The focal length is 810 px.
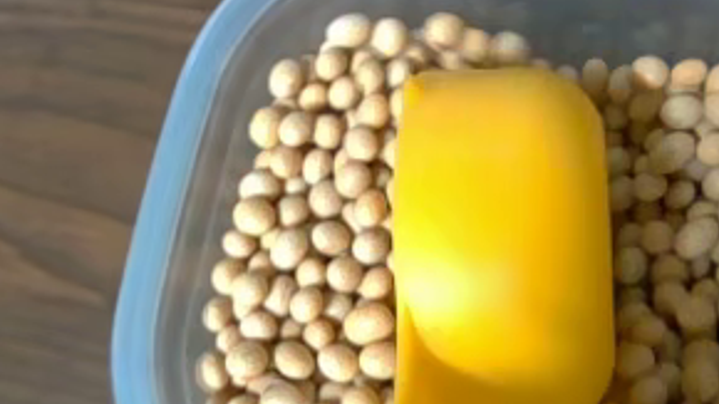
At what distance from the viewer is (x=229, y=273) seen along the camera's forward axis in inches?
5.73

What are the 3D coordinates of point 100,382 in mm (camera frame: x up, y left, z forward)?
(-49, 70, 216)

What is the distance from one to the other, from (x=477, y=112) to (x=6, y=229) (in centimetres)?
16.7

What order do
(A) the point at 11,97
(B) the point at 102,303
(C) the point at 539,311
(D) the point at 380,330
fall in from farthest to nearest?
1. (A) the point at 11,97
2. (B) the point at 102,303
3. (D) the point at 380,330
4. (C) the point at 539,311

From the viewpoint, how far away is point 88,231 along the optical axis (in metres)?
0.230

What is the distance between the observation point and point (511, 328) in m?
0.116

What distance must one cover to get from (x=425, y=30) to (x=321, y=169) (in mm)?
32

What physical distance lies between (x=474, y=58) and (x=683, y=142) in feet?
0.132

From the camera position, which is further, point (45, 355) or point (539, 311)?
point (45, 355)

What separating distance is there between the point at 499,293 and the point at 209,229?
0.185 feet

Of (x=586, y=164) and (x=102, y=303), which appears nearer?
(x=586, y=164)

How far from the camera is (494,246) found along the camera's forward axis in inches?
4.60

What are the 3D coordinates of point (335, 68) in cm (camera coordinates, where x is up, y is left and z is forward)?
(2.4, 0.4, 15.3)

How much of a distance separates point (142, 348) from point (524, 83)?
0.250ft

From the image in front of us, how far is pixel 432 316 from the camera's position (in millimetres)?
117

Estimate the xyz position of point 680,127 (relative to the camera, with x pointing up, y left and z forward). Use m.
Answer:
(0.013, -0.057, 0.144)

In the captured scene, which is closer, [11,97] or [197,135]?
[197,135]

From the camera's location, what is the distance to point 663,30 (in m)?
0.144

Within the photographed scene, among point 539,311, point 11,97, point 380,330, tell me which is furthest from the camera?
point 11,97

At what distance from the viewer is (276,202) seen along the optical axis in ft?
0.493

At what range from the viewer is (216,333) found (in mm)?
143

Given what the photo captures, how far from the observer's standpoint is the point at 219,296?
0.477ft

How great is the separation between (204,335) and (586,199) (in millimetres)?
70
